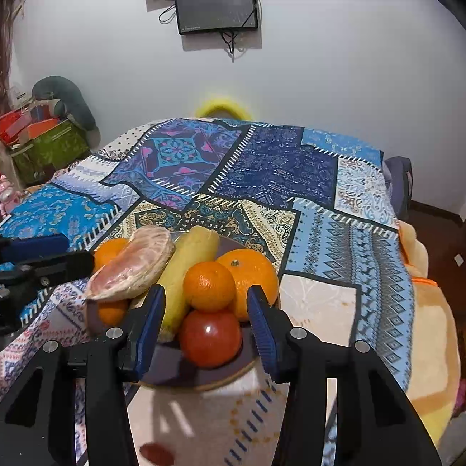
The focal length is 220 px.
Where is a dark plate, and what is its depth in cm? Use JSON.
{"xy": [235, 372], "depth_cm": 14.5}
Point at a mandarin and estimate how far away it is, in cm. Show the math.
Position in the image: (209, 286)
Endpoints: (183, 290), (235, 283)
Apparent size = √((235 − 183)² + (290 − 283)²) = 52 px
Real size ≈ 3.7 cm
Depth = focal length × real size / apparent size = 220 × 3.7 / 52 = 15.7 cm
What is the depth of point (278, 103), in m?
0.966
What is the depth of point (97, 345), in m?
0.068
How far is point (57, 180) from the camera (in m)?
0.391
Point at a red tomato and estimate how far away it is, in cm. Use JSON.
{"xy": [210, 338], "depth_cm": 14.2}
